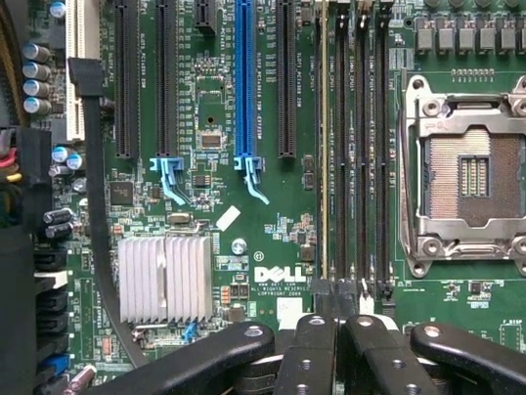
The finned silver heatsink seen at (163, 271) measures 45 mm across.
